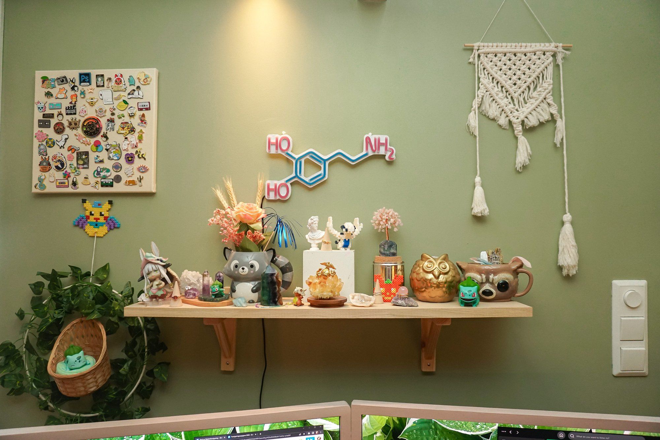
<question>Let me know the depth of point 450,220. Use cm. Use a full sentence.</question>
<answer>Looking through the camera, point 450,220 is about 113.2 centimetres away.</answer>
<question>distance from camera to the metal hoop in cm? Use a full sentence.</question>
<answer>From where the picture was taken, the metal hoop is about 108.6 centimetres away.</answer>
<question>what depth is the wicker hanging basket at
Use cm. Use a full sentence.</question>
<answer>The camera sees the wicker hanging basket at a depth of 108.4 centimetres.</answer>
<question>From where this photo was taken, how far away is the white hanging cord at 567,228 in cm? Use a full sentence.</question>
<answer>The white hanging cord at 567,228 is at a depth of 110.5 centimetres.</answer>
<question>Depth of the nanachi figurine at 157,276 from the viewer in cm? Use a full sentence.</question>
<answer>In camera coordinates, the nanachi figurine at 157,276 has a depth of 98.1 centimetres.</answer>
<question>What's the depth of the brown ceramic raccoon mug in this frame in cm? Use a full sentence.</question>
<answer>From the viewpoint of this photo, the brown ceramic raccoon mug is 99.8 centimetres away.</answer>
